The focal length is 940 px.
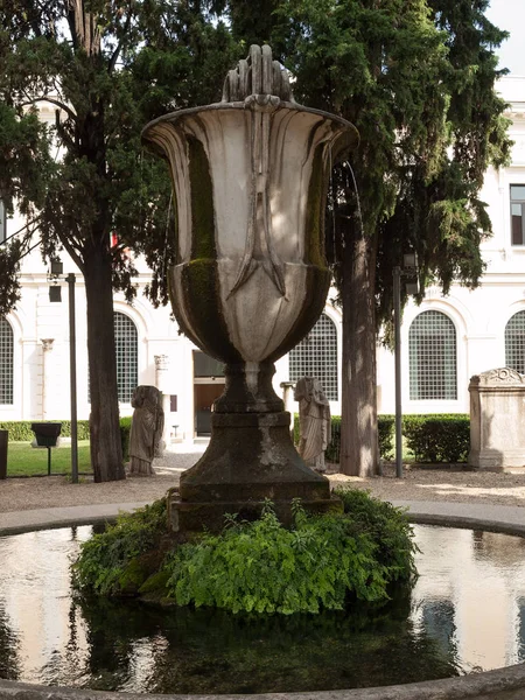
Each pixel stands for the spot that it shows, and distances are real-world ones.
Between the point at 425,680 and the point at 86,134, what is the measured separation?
510 inches

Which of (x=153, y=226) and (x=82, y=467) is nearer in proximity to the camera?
(x=153, y=226)

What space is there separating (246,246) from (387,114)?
8.36m

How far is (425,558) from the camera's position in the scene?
632 centimetres

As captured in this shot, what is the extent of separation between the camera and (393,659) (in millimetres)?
3975

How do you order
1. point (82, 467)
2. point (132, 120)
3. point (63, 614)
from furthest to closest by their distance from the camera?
point (82, 467), point (132, 120), point (63, 614)

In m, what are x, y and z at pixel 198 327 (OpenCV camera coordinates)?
(-0.38, -0.14, 5.59)

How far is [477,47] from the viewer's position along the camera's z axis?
15.4 meters

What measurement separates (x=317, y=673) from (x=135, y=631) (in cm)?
111

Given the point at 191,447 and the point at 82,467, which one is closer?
the point at 82,467

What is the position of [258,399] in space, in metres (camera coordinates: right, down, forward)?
(-0.02, 0.30, 5.70)

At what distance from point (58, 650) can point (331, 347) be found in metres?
29.0

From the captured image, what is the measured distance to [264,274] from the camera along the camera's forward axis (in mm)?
5453

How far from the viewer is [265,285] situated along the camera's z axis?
546 cm

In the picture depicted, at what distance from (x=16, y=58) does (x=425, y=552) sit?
9.87 metres

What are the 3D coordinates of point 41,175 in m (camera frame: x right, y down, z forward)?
(-3.00, -2.37, 12.77)

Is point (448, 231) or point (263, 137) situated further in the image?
point (448, 231)

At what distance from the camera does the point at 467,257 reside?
1558cm

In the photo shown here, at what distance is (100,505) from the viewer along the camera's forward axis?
383 inches

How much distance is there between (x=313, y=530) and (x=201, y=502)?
71cm

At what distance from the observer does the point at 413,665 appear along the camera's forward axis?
3.88m

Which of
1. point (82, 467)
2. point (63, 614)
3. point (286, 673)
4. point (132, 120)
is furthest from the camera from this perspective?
point (82, 467)

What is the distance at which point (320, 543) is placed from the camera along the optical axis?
5.04 metres
